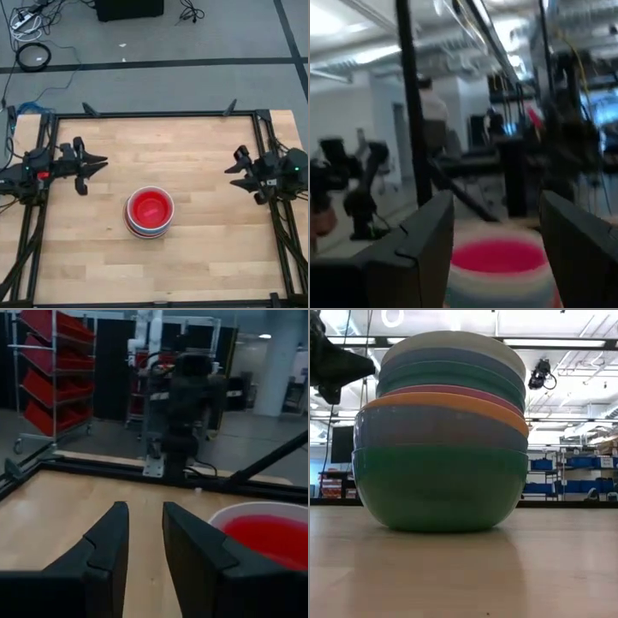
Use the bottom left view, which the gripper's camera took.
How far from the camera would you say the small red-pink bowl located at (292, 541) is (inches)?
Estimated at 12.2 inches.

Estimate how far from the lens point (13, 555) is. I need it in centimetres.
I'd say 39.8 centimetres.

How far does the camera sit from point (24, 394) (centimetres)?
It's roughly 330.6 centimetres from the lens.

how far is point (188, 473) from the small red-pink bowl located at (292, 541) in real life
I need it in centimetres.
The distance is about 45.5 centimetres.

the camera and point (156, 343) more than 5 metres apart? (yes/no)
no

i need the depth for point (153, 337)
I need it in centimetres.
It's 248.7 centimetres away.

